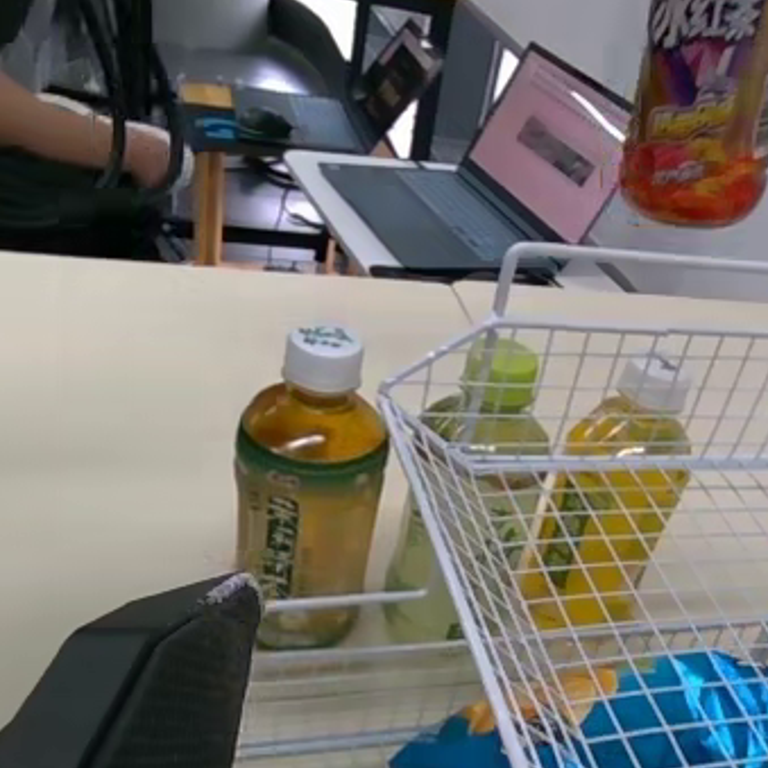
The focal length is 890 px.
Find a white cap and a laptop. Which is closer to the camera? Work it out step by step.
White cap: pixel (325, 354), depth ≈ 32.3 cm
Laptop: pixel (535, 180), depth ≈ 116.2 cm
Compare the depths: 32.3 < 116.2
Answer: white cap
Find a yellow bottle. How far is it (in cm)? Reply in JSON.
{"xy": [608, 515], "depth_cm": 38.3}
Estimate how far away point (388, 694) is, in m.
0.388
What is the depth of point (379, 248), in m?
1.048
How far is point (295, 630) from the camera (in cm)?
38.0
